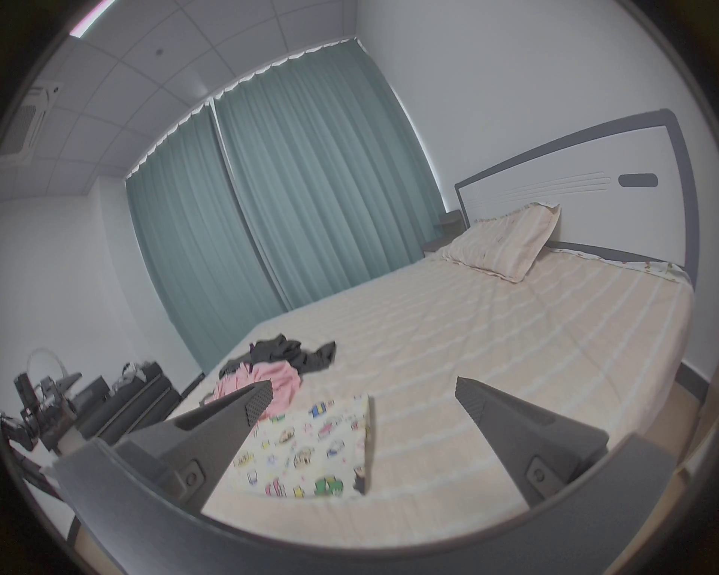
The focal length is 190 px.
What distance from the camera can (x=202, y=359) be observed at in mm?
1902

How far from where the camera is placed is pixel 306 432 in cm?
34.0

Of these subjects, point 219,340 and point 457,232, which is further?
point 219,340

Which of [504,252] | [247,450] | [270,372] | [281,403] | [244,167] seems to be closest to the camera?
[247,450]

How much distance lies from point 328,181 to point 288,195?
0.37m

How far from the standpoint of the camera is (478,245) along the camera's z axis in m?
0.87

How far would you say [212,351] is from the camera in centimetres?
189.0

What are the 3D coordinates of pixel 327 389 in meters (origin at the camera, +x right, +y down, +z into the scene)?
(-0.089, 0.281, 0.496)

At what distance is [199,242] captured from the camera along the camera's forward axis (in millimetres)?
1604

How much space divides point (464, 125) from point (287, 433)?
1614mm

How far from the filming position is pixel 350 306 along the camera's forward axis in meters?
1.09

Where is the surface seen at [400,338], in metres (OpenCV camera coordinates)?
(0.132, 0.162, 0.596)

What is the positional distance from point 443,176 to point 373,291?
1164 mm

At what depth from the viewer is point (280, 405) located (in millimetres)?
477

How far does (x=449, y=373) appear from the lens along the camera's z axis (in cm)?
38.5

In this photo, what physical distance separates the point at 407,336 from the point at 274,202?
1619 millimetres

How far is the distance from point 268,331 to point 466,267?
1309mm

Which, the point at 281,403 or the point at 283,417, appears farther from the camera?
the point at 281,403

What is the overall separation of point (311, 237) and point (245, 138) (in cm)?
120.0

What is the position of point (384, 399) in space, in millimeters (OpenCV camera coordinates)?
(56, 248, 395)

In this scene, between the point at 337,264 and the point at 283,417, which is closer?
the point at 283,417

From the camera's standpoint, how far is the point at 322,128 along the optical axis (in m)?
1.42

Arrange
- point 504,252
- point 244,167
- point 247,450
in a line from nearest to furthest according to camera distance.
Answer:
point 247,450 < point 504,252 < point 244,167
